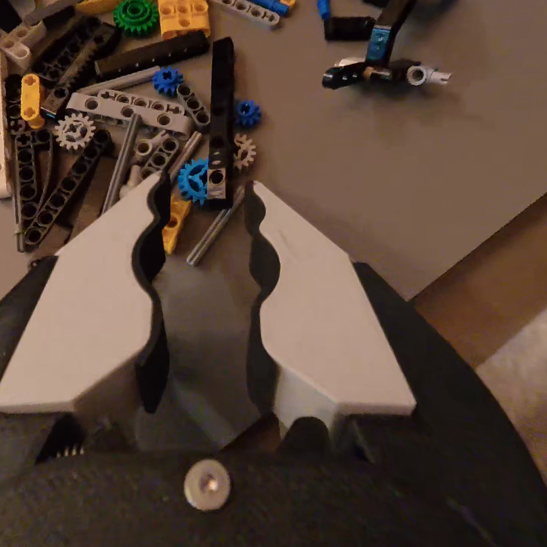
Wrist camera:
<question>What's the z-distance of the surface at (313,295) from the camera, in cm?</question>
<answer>9 centimeters</answer>
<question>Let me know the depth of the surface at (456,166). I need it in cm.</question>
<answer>18 centimeters</answer>
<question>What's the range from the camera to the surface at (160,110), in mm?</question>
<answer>151 millimeters</answer>
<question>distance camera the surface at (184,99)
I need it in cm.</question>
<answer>15 centimeters</answer>
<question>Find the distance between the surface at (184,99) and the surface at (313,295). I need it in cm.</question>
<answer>11 centimeters</answer>
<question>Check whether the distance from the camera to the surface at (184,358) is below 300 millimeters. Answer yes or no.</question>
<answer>yes</answer>
